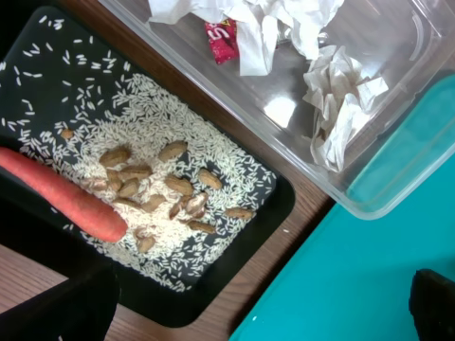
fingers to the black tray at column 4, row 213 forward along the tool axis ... 155 millimeters
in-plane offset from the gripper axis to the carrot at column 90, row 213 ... 153 millimeters left and 80 millimeters down
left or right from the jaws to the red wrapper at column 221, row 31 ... left
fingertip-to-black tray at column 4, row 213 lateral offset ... 231 millimeters left
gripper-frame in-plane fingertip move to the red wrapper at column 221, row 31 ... 32 millimeters left and 65 millimeters up
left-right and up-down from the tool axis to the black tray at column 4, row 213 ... 231 millimeters left and 81 millimeters down
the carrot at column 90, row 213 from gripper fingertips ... 231 millimeters
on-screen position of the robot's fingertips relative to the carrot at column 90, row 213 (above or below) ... below
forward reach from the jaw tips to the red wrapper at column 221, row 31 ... 176 millimeters
